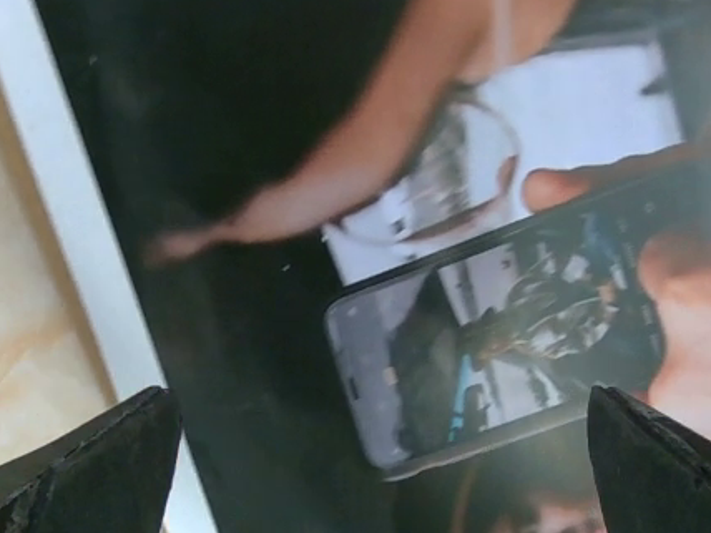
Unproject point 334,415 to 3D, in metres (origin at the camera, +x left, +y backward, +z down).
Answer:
(0.007, -0.243, 0.051)

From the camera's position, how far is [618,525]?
123 millimetres

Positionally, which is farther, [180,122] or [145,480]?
[180,122]

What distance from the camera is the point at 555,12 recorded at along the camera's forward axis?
218mm

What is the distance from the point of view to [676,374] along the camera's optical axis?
237mm

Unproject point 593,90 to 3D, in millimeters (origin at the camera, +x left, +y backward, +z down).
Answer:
(-74, -222, -54)

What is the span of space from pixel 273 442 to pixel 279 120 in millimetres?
107

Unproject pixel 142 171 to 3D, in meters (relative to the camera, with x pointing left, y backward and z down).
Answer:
(0.067, -0.230, -0.029)

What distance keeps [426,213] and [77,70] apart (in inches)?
4.55

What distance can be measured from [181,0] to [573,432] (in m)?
0.187

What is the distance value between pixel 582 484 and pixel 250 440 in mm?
117

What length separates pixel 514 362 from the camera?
23.8 cm

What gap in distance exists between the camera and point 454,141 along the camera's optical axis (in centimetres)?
22.5

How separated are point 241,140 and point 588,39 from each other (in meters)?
0.111

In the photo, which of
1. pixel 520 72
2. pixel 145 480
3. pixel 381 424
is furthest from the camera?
pixel 381 424

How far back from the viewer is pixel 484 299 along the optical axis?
0.769 feet

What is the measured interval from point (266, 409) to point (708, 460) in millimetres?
168

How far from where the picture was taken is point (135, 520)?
4.71 inches

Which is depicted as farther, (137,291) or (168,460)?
(137,291)

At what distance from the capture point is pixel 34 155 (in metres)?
0.230

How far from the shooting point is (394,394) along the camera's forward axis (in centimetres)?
24.1

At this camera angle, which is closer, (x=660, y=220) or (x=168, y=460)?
(x=168, y=460)

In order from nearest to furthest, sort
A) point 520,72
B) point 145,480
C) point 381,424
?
point 145,480, point 520,72, point 381,424
